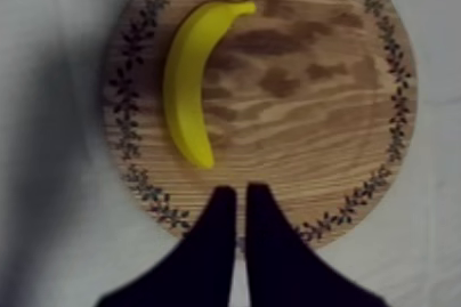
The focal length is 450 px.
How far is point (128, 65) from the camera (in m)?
0.35
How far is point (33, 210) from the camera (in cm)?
34.1
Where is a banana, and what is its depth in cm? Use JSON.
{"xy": [192, 83], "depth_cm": 34.5}
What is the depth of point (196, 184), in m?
0.38
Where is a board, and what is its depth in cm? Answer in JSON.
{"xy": [318, 110], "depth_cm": 41.2}
